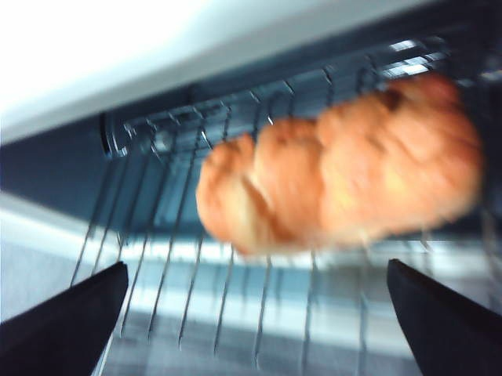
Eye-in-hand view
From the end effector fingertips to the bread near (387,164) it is 2 inches.
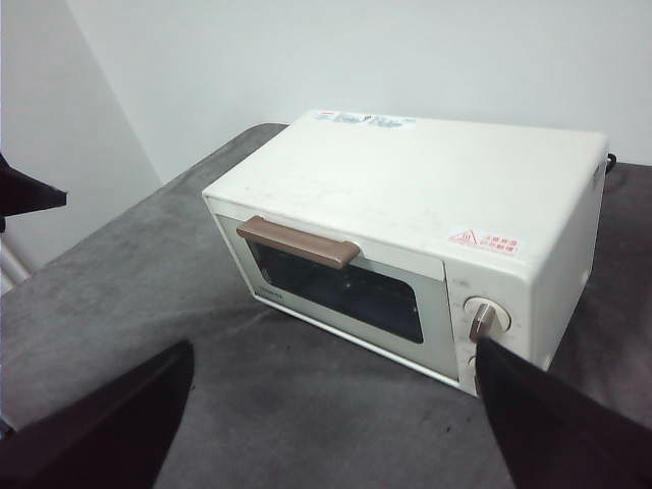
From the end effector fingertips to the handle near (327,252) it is 11 inches.
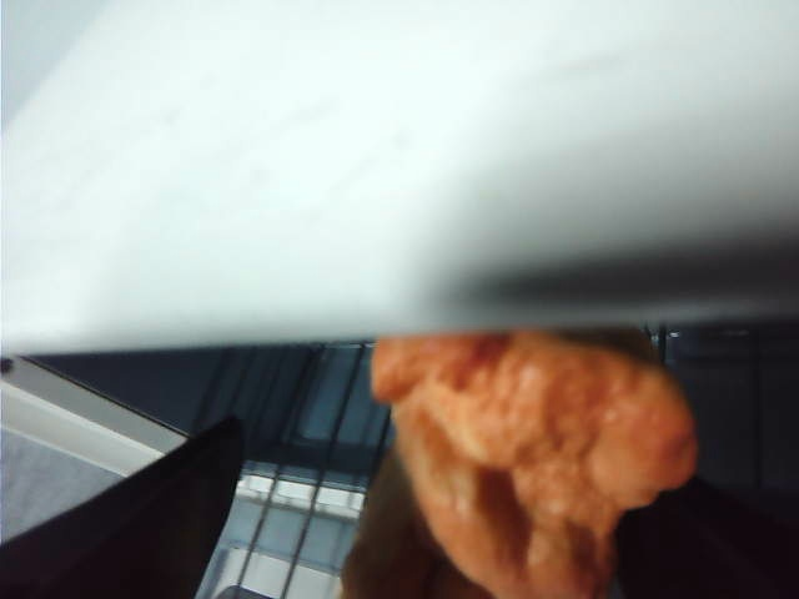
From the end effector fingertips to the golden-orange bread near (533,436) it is 2 inches.
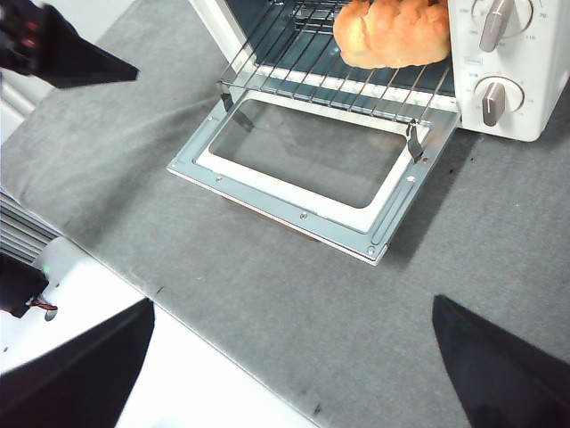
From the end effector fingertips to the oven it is 14 inches.
